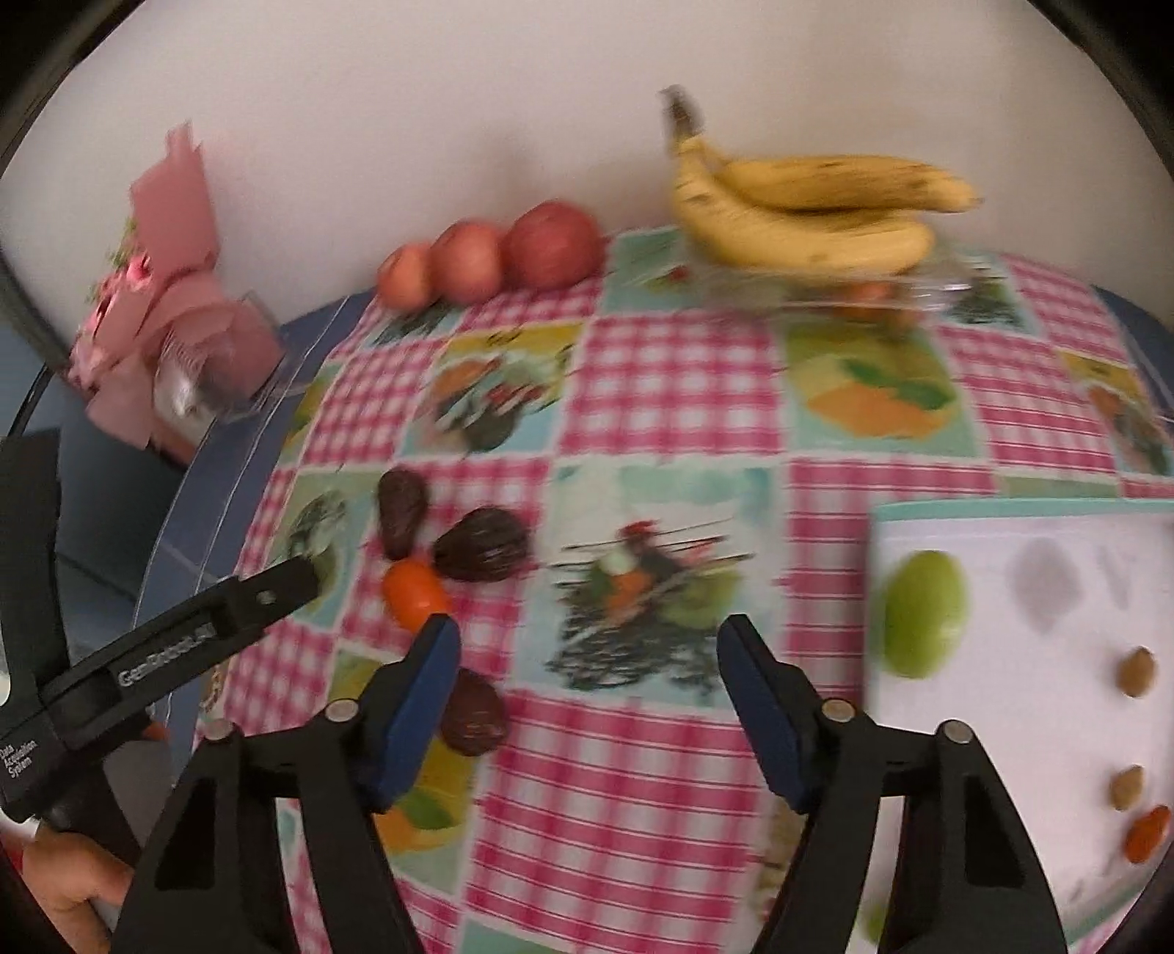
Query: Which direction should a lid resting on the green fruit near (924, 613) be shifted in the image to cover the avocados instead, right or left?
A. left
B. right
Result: A.
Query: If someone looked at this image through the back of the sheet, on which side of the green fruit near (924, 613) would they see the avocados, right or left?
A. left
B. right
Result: B.
